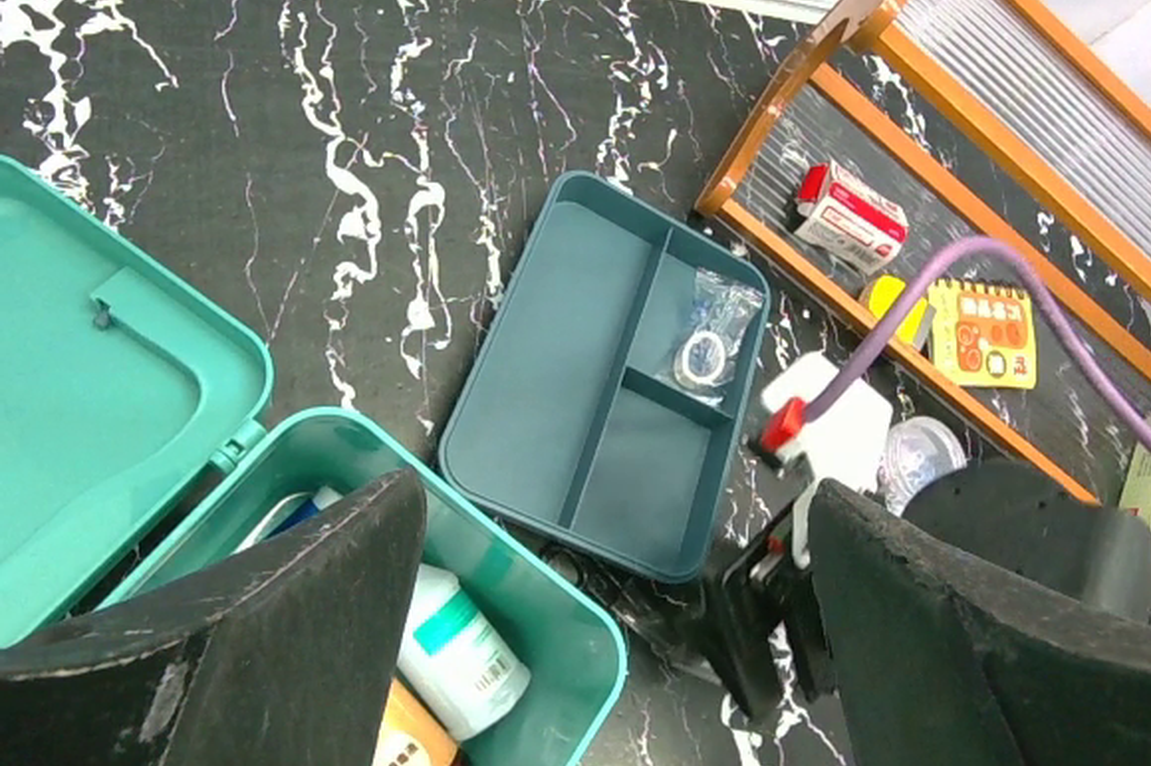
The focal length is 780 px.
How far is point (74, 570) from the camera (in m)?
0.24
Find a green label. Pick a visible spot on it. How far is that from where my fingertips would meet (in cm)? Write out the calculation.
Where the fingertips would meet: pixel (611, 493), depth ≈ 14.9 cm
Green label: pixel (439, 628), depth ≈ 34.1 cm
Ahead = object depth - fingertip depth = 34.1 - 14.9 = 19.2 cm
Right of the fingertips ≈ -7.8 cm
Down from the fingertips ≈ 8.4 cm
Distance = √(ahead² + right² + down²) = √(19.2² + (-7.8)² + 8.4²) = 22.4 cm
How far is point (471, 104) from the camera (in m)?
0.48
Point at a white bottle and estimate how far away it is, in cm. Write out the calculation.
Position in the image: (457, 661)
Edge pixels: (409, 683), (487, 622)
Apparent span = √((487 - 409)² + (683 - 622)²) = 99 px
Physical span ≈ 4.2 cm
Depth = focal length × physical span / apparent span = 780 × 4.2 / 99 = 33.1 cm
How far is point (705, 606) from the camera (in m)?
0.38
